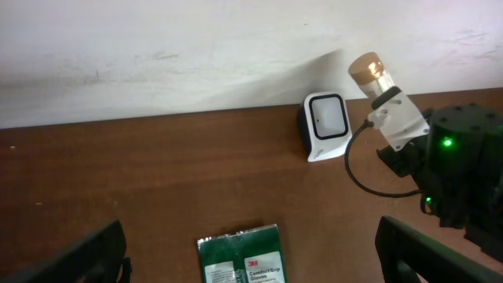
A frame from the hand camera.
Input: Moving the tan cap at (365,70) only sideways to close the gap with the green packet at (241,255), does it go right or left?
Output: Left
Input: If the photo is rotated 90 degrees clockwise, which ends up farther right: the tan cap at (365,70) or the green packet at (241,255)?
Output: The tan cap
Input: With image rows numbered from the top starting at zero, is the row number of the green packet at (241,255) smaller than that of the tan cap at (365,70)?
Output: No
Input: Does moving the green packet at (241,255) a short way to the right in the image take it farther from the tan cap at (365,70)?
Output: No
